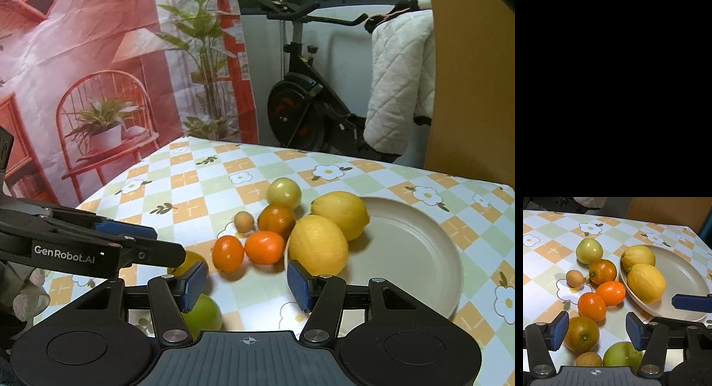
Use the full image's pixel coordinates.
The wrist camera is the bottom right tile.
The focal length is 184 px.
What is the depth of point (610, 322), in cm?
25.1
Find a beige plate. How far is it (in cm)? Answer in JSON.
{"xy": [681, 273], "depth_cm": 36.3}
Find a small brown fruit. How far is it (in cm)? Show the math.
Pixel: (574, 278)
Edges: (569, 270), (580, 287)
Size in the image = √((580 − 569)² + (287 − 270)²) = 20 px
Real size ≈ 3.0 cm
Depth = focal length × real size ÷ size in the image = 184 × 3.0 ÷ 20 = 27.6 cm
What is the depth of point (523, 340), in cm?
9.1
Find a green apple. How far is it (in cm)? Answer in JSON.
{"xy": [621, 354], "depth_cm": 16.7}
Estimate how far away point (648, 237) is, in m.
0.47
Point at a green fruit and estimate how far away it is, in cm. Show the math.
Pixel: (589, 250)
Edges: (576, 258), (600, 244)
Size in the image = √((600 − 576)² + (258 − 244)²) = 28 px
Real size ≈ 4.8 cm
Depth = focal length × real size ÷ size in the image = 184 × 4.8 ÷ 28 = 31.5 cm
